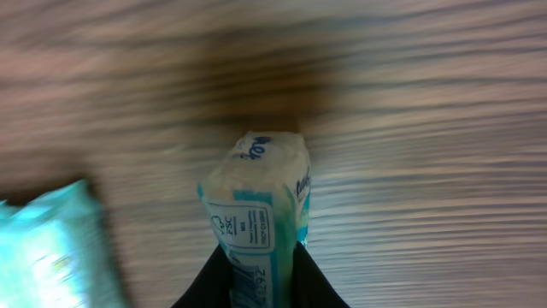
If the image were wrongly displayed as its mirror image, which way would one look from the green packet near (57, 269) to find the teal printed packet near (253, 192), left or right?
left
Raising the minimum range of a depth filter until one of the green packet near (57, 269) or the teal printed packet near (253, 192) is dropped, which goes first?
the teal printed packet
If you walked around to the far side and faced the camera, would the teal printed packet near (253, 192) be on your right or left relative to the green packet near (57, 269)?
left
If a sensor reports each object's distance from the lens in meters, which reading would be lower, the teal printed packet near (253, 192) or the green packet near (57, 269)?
the teal printed packet
